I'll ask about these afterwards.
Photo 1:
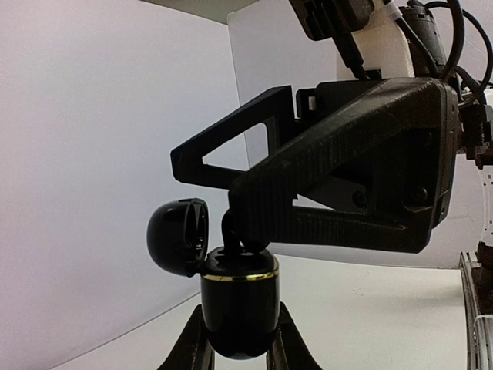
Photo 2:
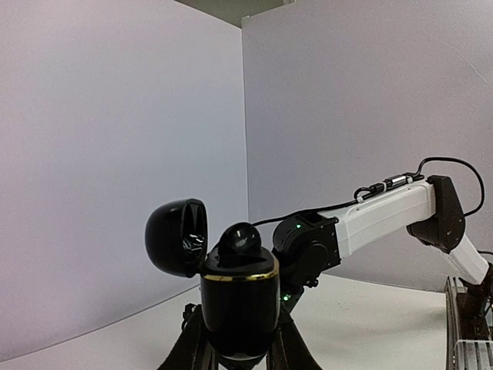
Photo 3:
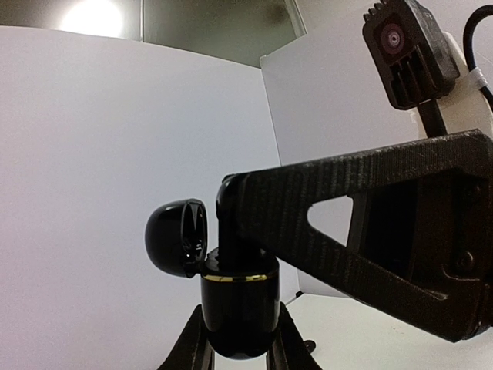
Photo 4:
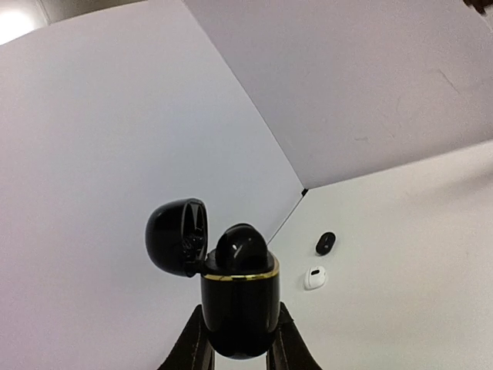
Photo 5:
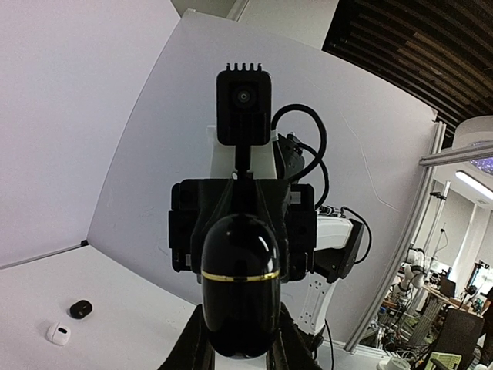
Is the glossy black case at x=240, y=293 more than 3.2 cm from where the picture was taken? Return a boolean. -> true
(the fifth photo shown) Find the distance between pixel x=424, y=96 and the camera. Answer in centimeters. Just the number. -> 291.6
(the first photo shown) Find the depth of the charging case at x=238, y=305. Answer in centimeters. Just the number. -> 6.2
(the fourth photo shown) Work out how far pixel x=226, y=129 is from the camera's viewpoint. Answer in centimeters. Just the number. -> 82.4
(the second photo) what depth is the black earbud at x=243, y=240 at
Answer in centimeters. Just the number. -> 8.0
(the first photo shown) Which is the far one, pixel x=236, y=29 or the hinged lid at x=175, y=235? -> pixel x=236, y=29
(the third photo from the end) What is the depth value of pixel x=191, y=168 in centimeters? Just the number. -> 72.1
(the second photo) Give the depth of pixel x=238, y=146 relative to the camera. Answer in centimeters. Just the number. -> 95.9
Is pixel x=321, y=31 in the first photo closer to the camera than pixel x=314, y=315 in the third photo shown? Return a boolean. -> true
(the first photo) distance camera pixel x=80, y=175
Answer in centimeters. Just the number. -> 51.7
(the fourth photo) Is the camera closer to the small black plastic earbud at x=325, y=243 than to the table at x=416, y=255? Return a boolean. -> false
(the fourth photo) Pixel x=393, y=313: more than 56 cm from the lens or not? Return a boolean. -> false
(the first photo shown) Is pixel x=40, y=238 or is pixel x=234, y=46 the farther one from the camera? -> pixel x=234, y=46
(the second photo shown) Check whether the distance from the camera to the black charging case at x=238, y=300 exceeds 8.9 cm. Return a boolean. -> false
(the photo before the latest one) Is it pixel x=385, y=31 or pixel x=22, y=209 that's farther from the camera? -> pixel x=385, y=31
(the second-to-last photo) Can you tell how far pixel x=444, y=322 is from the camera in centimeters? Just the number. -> 24.8
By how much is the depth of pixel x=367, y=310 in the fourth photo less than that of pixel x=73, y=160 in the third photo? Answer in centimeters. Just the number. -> 14.1
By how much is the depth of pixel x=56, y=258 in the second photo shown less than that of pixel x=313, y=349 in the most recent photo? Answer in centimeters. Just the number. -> 7.9
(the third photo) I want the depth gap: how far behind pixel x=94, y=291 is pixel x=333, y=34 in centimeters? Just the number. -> 29.2
